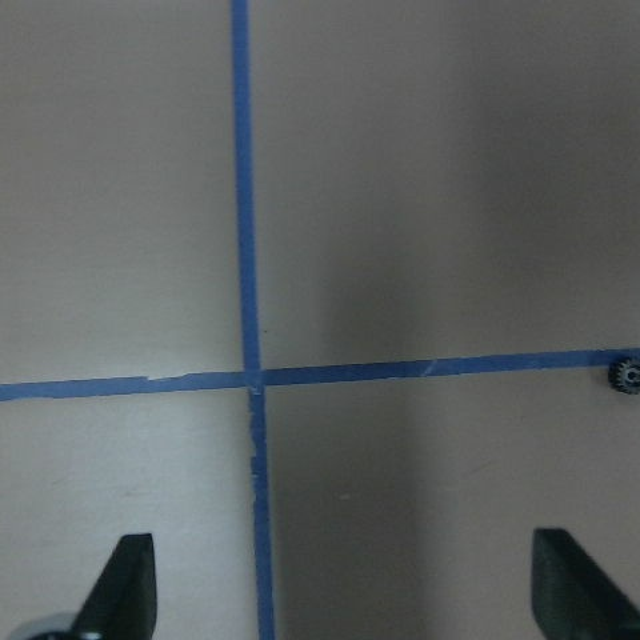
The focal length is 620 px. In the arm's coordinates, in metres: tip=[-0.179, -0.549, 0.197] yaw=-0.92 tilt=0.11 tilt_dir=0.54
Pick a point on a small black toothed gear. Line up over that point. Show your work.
Small black toothed gear: at (630, 374)
Spot straight below the gripper: (311, 416)
Gap right in the image ≈ 0.186 m
Gap up in the image ≈ 0.022 m
Image right, in the arm's axes = (cos(yaw), sin(yaw)) = (cos(-0.92), sin(-0.92)) = (0.606, -0.796)
Image up, in the arm's axes = (-sin(yaw), cos(yaw)) = (0.796, 0.606)
Move = gap right × image right + gap up × image up = 0.186 × (0.606, -0.796) + 0.022 × (0.796, 0.606) = (0.130, -0.135) m
Goal = tip + move = (-0.179, -0.549) + (0.130, -0.135) = (-0.049, -0.684) m
Distance to move = √(0.130² + (-0.135)²) = 0.187 m
Lined up before the move (within 0.02 m)? 0.187 ≥ 0.02, so no
